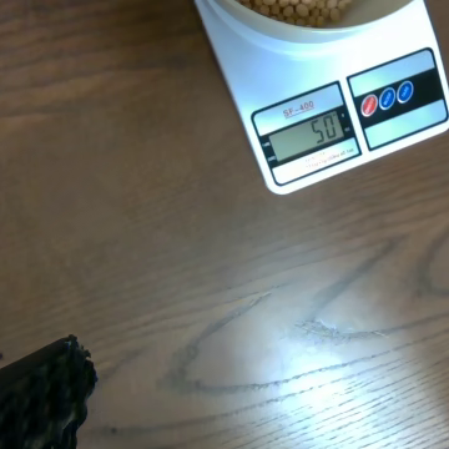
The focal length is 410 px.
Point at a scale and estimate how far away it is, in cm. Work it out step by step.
Pixel: (351, 119)
Edges: (234, 100), (430, 23)
Size in pixels = sqrt((430 - 234)**2 + (100 - 23)**2) = 211 px
Physical size ~ 15.0 cm
Depth = focal length * physical size / size in pixels = 410 * 15.0 / 211 = 29.1 cm
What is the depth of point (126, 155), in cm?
29.1
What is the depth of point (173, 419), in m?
0.31
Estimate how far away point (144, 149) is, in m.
0.29
